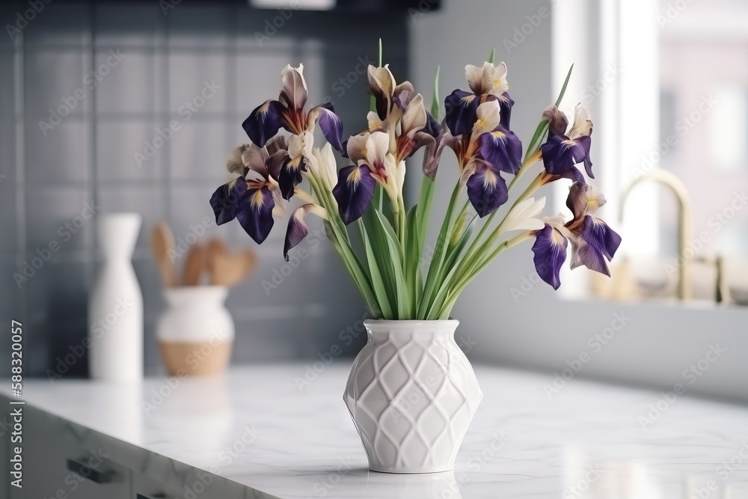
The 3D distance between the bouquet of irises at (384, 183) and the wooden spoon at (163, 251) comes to 100.8 cm.
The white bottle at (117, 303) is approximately 8.8 cm in width.
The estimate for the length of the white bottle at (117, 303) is 27.1 cm.
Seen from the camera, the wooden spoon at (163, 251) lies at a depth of 241.9 cm.
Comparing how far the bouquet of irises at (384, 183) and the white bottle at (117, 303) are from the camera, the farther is the white bottle.
